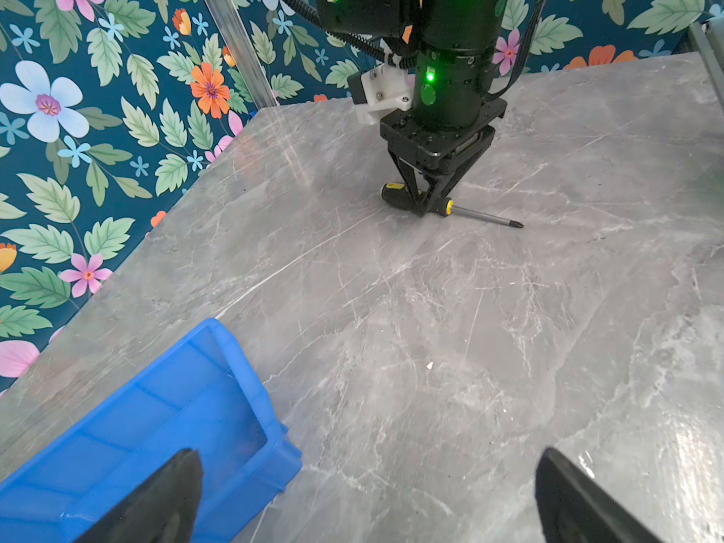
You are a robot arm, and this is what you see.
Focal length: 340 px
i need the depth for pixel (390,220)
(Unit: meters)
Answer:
about 0.398m
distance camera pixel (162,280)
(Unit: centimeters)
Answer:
about 45.2cm
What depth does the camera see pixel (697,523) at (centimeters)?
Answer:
about 17.4cm
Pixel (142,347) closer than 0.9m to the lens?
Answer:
yep
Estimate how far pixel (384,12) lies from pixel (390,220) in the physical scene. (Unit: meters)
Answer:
about 0.207m
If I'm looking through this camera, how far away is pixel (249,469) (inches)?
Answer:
about 8.2in
